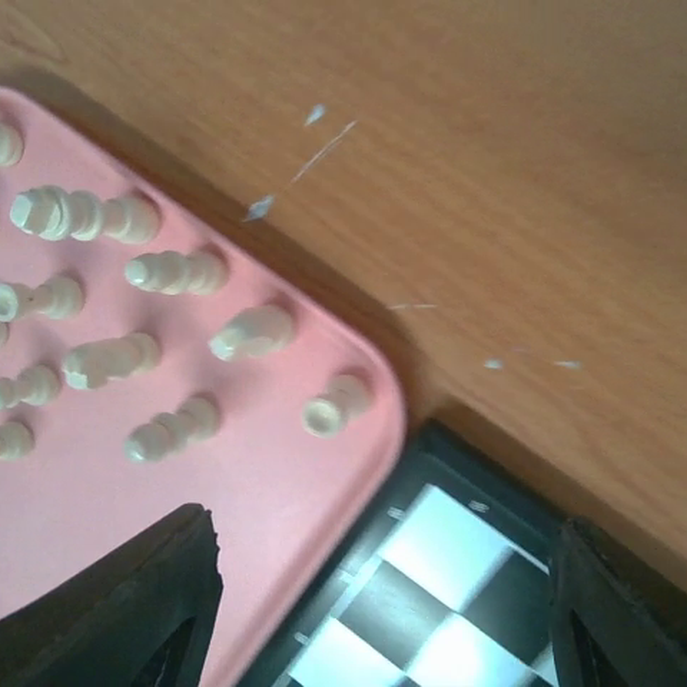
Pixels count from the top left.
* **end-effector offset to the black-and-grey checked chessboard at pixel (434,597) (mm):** right 15; down 90; forward 63
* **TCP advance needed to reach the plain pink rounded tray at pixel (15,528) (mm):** 112
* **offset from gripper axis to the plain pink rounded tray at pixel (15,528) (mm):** left 166; down 109
